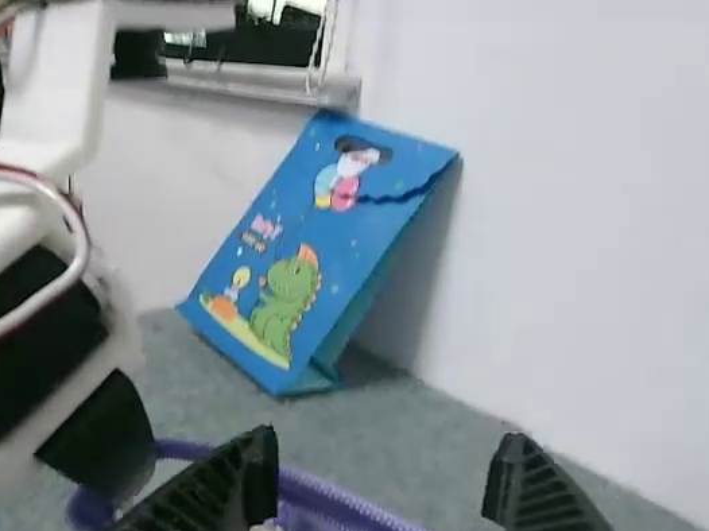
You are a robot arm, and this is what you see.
the blue bag_width ... 25.2 cm
the blue bag distance from lens ... 54.1 cm
